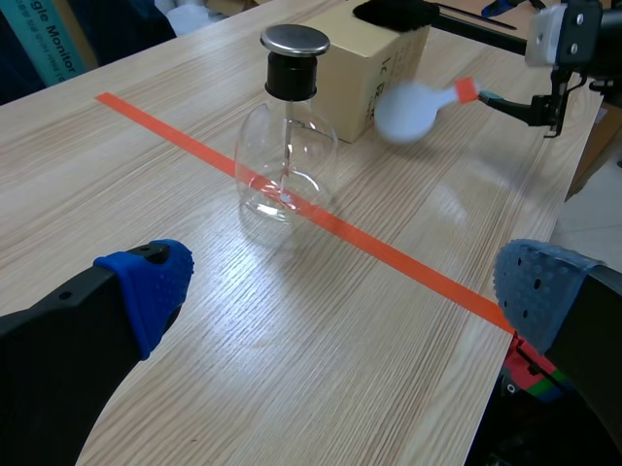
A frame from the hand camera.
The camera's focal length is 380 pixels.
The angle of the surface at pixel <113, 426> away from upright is 90 deg.
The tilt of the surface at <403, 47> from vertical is 1 deg.
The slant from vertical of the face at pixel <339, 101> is 1 deg.
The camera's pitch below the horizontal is 49 deg.
